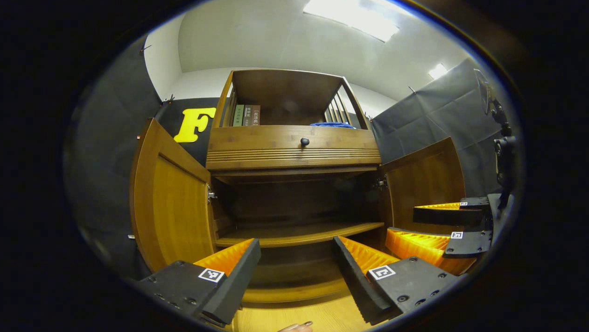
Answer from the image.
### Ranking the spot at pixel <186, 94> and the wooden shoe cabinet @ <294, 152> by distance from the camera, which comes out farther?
I think the spot at pixel <186, 94>.

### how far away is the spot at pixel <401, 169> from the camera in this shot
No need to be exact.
Roughly 38 cm from the viewpoint.

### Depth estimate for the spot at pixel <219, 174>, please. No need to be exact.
Maybe 38 cm.

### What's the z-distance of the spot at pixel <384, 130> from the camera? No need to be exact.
The spot at pixel <384, 130> sits about 126 cm away.

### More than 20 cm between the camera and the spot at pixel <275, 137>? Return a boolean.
true

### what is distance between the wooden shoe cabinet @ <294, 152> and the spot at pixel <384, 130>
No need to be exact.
approx 128 cm

